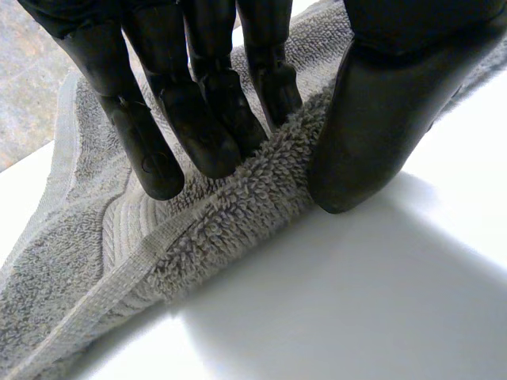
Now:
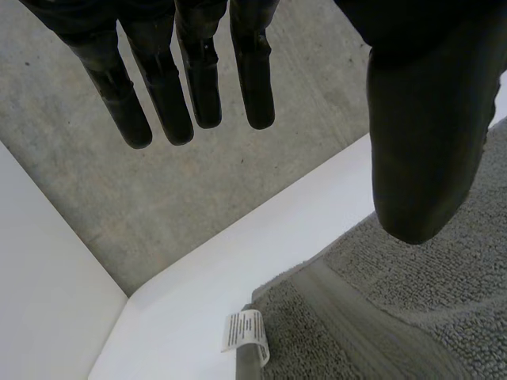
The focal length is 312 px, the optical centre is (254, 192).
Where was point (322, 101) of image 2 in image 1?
out of view
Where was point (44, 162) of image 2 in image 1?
out of view
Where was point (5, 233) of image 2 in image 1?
out of view
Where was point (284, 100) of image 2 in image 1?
out of view
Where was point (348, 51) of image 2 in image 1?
out of view
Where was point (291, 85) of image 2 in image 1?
out of view
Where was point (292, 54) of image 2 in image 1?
out of view
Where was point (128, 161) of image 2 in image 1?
out of view
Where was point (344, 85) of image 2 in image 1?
out of view
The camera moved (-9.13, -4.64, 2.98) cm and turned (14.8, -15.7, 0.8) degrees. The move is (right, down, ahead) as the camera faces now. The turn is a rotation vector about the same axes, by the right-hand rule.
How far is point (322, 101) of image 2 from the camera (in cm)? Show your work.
Match in image 1: out of view, so can't triangulate
Depth ≈ 65.5 cm
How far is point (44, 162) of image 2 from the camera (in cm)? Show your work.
Match in image 1: out of view, so can't triangulate
Depth ≈ 59.4 cm
